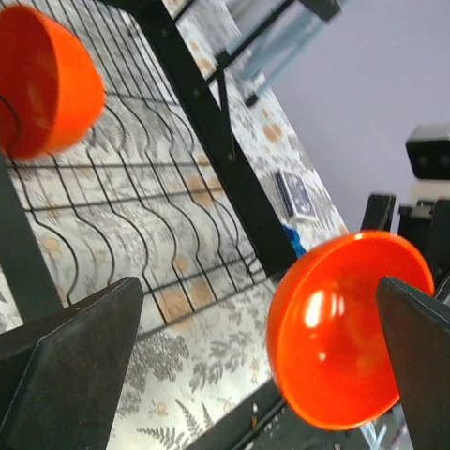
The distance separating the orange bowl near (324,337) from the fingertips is 11.9 cm.
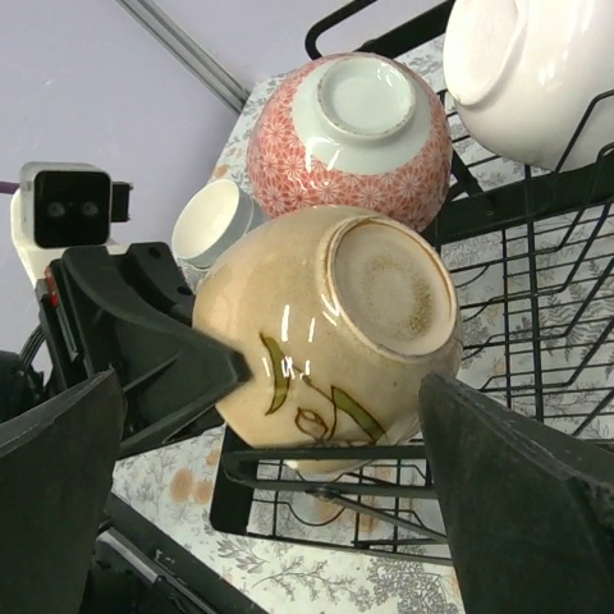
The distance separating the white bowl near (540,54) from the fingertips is 16.9 cm.
